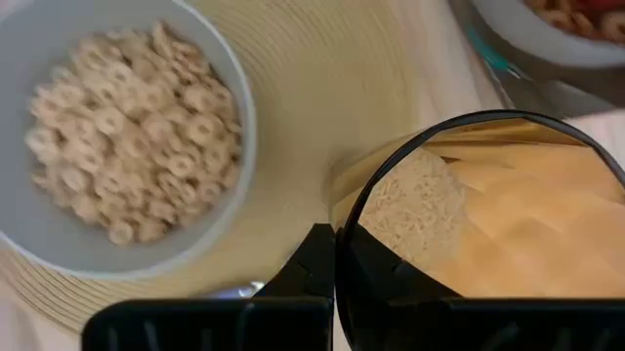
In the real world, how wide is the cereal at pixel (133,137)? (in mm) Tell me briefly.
130 millimetres wide.
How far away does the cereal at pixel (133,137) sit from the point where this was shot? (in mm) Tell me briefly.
185 millimetres or so.
